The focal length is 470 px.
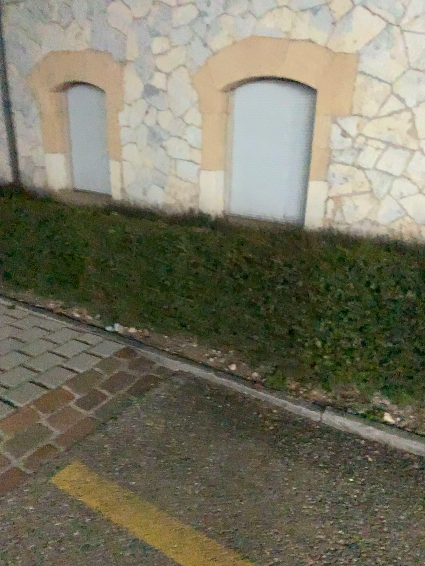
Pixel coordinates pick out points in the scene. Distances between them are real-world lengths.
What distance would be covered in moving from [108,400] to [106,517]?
79 centimetres

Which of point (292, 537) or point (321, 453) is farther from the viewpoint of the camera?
point (321, 453)

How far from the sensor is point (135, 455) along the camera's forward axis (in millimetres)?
2123

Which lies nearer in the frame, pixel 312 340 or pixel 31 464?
pixel 31 464

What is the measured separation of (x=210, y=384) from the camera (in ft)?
8.69

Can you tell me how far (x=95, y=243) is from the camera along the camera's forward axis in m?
3.18

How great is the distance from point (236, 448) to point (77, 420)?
823 mm

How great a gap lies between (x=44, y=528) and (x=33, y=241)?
2.29 m

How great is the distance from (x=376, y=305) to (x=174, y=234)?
1250 millimetres

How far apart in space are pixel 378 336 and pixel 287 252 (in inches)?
23.1

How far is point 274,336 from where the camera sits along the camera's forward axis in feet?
8.28

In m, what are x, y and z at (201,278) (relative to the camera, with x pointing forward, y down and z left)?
(2.68, 0.01, 0.06)

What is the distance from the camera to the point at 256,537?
1.72 meters

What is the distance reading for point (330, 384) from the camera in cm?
239

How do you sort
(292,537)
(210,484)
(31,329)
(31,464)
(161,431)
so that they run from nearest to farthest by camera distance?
(292,537), (210,484), (31,464), (161,431), (31,329)

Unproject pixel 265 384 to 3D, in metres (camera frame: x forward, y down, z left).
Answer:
(2.62, 0.61, -0.30)

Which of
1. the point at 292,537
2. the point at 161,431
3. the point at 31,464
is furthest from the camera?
the point at 161,431

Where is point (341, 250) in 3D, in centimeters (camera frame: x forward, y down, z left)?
(225, -13, -62)

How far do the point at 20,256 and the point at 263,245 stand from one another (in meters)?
2.12

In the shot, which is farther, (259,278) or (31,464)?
(259,278)

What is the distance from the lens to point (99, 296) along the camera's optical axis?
10.8 feet

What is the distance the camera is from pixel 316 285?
2268 mm

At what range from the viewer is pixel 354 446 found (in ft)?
7.05
